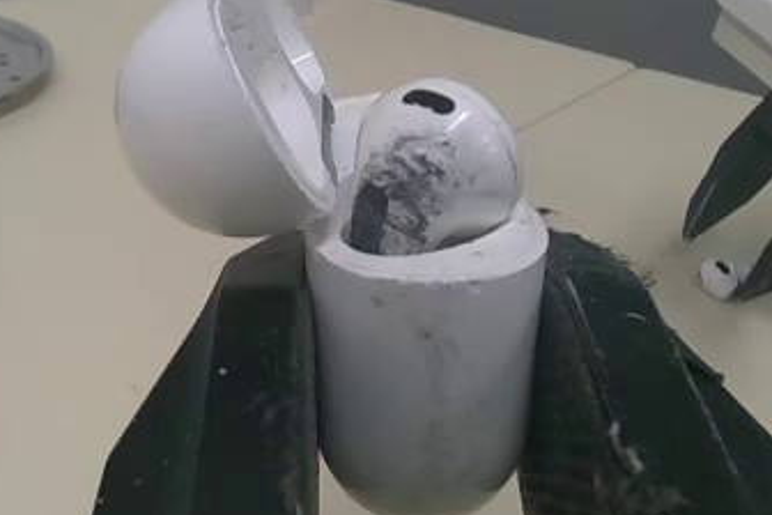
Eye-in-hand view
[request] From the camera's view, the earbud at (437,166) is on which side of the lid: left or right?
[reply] right
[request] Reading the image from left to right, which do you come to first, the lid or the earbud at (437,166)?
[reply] the lid
